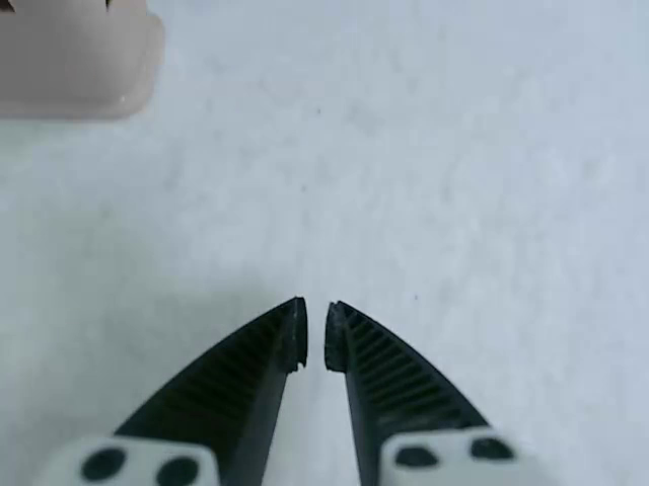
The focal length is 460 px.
Of point <189, 351> and point <525, 35>, which one is farther from the camera?

point <525, 35>

need distance point <32, 77> to point <630, 438>

about 26 cm

How much extra distance from the camera does point <630, 438> have compared with point <210, 415>?

about 7 cm

Say the depth of point <437, 295>.

about 17 cm

Need depth of point <32, 77> from the camera.

about 19 cm

How far is point <87, 273> from me, looking through this camera?

about 17 cm

Between point <210, 415> and point <525, 35>, what's the distance?

about 23 cm

Give the 3D distance separating point <437, 295> and point <87, 273>.

about 13 cm

